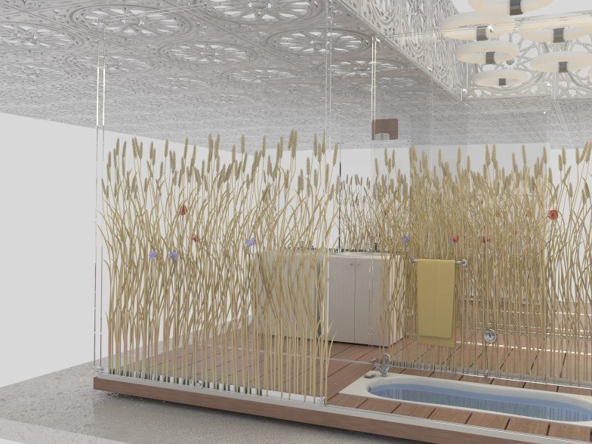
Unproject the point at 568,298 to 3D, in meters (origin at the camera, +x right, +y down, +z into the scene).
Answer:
(1.92, 0.54, 4.75)

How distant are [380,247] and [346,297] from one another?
100 centimetres

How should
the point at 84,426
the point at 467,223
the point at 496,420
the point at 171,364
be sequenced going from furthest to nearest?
the point at 467,223, the point at 171,364, the point at 84,426, the point at 496,420

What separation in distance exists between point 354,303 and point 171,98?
8.54 feet

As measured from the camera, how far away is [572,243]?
15.5 ft

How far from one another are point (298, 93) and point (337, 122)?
102 inches

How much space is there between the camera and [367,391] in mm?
4545

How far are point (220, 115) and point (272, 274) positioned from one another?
1110 mm

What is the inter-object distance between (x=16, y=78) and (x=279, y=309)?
5.56 m

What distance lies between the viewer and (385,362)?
4960 mm

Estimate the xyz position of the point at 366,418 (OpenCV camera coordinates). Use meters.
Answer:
(0.43, 1.19, 4.07)

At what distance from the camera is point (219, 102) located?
175 inches

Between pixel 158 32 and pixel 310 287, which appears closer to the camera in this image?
pixel 310 287

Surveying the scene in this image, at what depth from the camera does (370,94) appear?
21.7 ft

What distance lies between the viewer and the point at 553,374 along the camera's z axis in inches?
189

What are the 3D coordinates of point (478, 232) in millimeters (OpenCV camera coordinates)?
(1353, 75, 4995)

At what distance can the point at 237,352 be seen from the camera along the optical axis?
4.41m

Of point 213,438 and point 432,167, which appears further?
point 432,167

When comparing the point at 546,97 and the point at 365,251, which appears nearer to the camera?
the point at 546,97

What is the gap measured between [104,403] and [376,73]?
3216 millimetres

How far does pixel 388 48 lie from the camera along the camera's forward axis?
5.26 metres

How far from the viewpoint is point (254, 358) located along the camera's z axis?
14.3ft

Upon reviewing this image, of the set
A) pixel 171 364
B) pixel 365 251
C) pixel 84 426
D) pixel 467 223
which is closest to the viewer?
pixel 84 426
